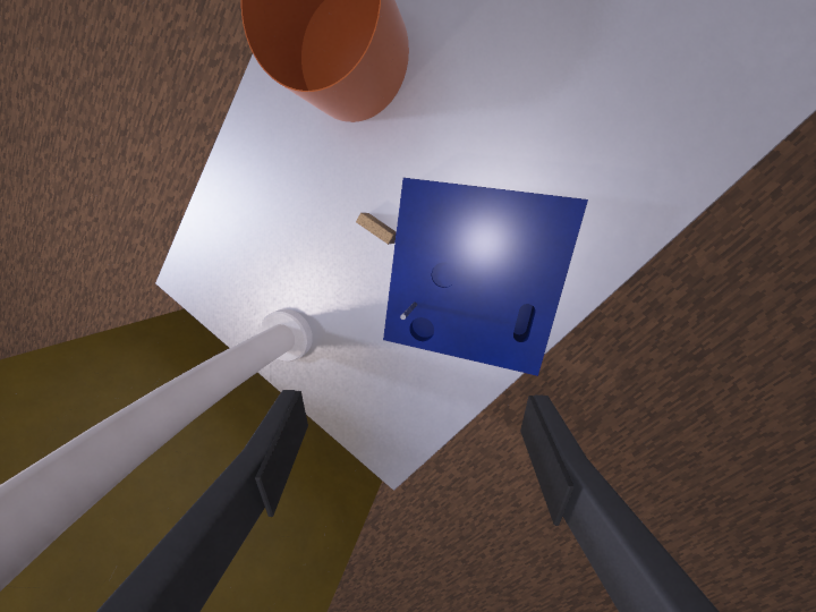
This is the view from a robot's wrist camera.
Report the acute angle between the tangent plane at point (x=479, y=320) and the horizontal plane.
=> 0°.
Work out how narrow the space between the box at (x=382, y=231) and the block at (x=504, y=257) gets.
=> 1 cm.
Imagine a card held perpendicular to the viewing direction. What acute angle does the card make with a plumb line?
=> 70°.
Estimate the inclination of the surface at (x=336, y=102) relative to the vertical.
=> 1°.
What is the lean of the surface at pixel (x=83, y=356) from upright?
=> 0°.
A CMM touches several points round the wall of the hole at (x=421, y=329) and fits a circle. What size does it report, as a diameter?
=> 3 cm.
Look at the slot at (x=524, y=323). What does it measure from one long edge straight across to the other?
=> 2 cm.
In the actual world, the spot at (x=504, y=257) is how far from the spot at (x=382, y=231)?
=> 16 cm.
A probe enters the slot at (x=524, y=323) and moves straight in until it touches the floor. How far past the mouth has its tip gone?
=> 3 cm.
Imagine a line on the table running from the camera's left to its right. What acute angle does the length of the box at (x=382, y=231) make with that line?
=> 33°.
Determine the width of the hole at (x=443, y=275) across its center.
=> 3 cm.
